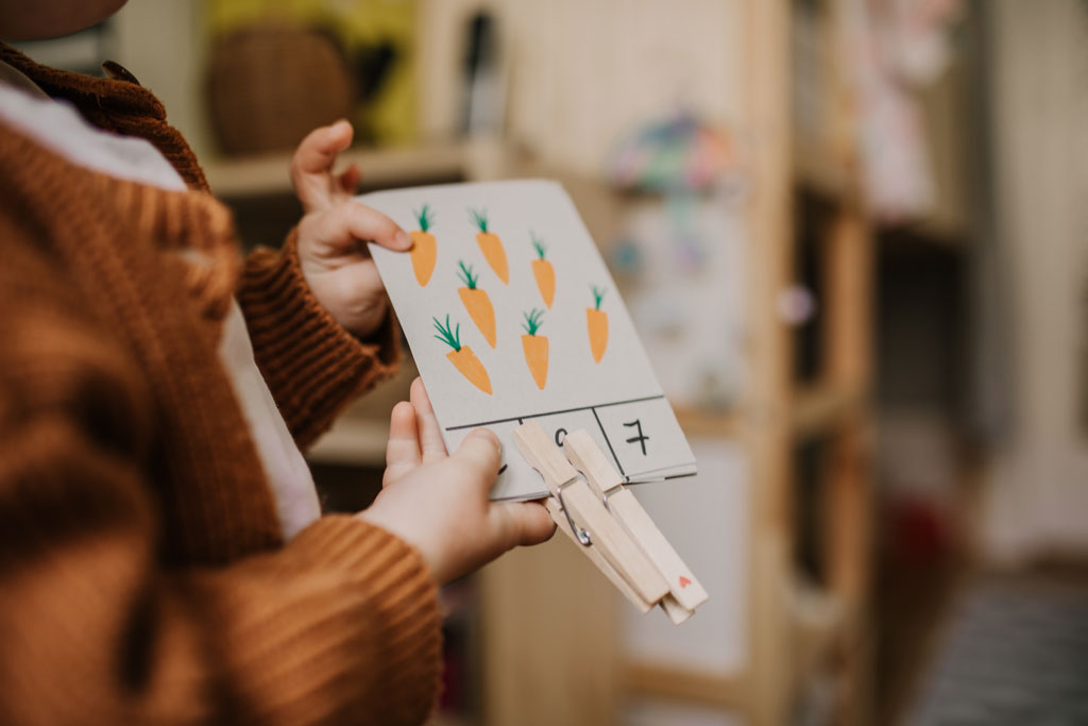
Estimate how far from the lens the clothespin spring @ (x=571, y=522) is. (Unit: cm) Just the number.
39.6
How far is the wooden clothespin @ (x=609, y=524) from where the picture was taken? (Unit: cm) Just the number.
38.9
Please report the distance between the lens and the white flashcard. (Unit: cm) Just the number.
43.1
How far away does the knit sleeve @ (x=308, y=344) sit from the point where this was shot? (Unit: cm) Just the number.
46.7
